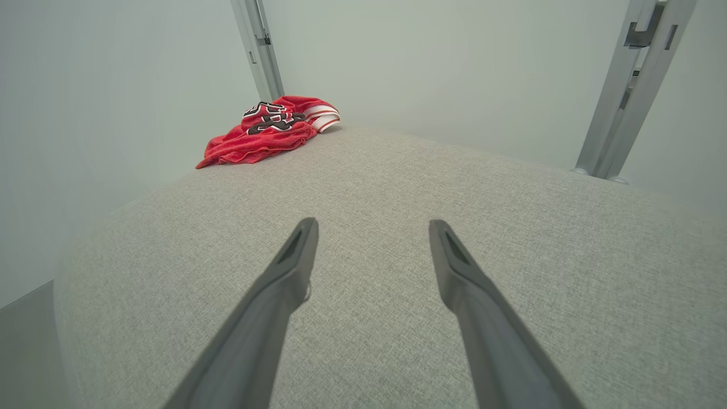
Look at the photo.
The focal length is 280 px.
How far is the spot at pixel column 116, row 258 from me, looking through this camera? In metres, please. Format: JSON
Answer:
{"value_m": 0.300}
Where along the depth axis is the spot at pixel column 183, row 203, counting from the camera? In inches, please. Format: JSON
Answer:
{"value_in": 14.3}
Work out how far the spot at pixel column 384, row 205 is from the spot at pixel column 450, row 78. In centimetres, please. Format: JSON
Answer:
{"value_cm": 49.2}
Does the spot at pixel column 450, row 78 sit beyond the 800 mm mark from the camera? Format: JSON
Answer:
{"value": false}
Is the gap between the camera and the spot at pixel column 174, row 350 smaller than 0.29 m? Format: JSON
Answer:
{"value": true}
